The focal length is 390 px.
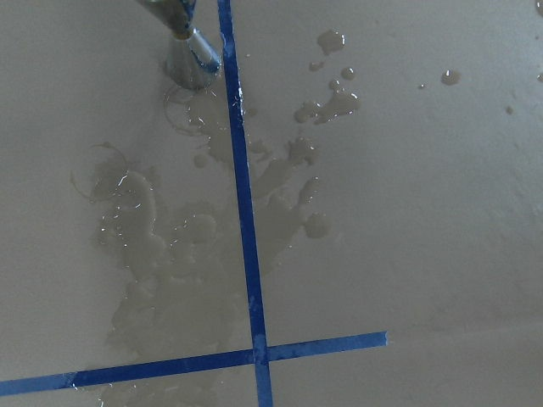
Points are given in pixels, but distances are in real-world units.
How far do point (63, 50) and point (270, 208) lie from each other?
19.9 centimetres

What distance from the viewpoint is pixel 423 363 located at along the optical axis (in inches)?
11.30

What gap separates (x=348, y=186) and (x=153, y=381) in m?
0.199

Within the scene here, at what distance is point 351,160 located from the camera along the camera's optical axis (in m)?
0.301

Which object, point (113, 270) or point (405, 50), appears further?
point (405, 50)

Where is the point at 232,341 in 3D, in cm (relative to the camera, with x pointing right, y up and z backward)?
(-2.8, -9.7, -28.3)

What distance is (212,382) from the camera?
0.917ft

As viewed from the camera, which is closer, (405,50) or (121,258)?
(121,258)

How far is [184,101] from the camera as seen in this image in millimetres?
300

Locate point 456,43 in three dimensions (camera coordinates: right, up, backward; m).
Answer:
(0.147, 0.130, -0.315)

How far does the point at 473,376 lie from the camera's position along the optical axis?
28.7cm

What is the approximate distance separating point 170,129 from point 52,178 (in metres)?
0.093

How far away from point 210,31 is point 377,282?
23.0 centimetres

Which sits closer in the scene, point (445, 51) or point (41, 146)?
point (41, 146)

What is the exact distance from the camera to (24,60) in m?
0.298

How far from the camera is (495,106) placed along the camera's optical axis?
0.310 metres

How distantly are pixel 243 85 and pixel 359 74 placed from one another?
0.091 meters

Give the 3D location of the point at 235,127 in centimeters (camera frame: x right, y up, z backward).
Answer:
(-2.8, 5.9, -30.0)

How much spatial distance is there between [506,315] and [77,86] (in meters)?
0.365

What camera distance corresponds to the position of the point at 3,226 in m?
0.285

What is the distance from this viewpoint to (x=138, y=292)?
0.932 ft
